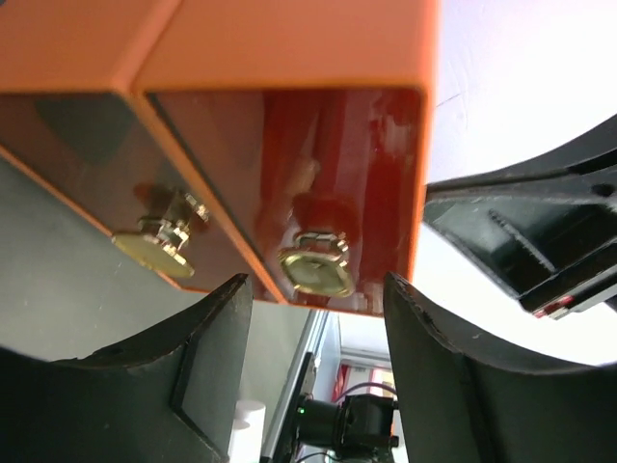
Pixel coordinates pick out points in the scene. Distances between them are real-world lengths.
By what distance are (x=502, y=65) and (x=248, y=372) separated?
1.657ft

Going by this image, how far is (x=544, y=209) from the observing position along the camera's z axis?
0.178 m

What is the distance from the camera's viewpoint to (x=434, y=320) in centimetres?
9.3

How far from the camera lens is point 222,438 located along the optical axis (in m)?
0.104

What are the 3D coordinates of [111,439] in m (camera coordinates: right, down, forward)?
(-0.031, 0.031, 0.056)

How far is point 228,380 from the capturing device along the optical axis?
0.362 ft

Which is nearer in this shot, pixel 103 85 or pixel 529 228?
pixel 103 85

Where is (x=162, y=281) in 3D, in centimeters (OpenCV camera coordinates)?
(-9.5, 3.1, 23.5)

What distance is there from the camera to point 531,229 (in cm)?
18.6

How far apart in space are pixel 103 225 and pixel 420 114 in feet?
0.469

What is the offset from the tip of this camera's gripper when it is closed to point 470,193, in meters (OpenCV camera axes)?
(0.072, -0.037, 0.024)

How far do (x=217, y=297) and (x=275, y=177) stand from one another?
0.132ft

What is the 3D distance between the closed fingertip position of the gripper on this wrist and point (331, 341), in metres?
0.687

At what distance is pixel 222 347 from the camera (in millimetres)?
104

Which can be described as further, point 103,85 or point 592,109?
point 592,109

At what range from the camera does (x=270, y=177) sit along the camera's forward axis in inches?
4.43

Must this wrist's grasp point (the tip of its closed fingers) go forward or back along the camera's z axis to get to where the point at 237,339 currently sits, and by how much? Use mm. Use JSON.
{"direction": "back", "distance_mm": 28}

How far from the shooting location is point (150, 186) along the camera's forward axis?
127 millimetres

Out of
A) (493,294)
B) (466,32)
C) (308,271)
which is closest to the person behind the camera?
(308,271)

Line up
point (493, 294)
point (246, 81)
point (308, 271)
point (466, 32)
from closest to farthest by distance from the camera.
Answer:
1. point (246, 81)
2. point (308, 271)
3. point (466, 32)
4. point (493, 294)

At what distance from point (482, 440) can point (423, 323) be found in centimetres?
3.3

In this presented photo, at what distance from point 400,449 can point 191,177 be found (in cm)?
51.7

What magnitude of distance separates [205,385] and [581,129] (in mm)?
623

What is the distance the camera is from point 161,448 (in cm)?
7.0

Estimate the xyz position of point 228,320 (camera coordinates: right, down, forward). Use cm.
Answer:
(-2.5, 2.6, 11.1)

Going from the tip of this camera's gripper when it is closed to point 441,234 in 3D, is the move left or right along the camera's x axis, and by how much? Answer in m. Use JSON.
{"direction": "right", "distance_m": 0.061}
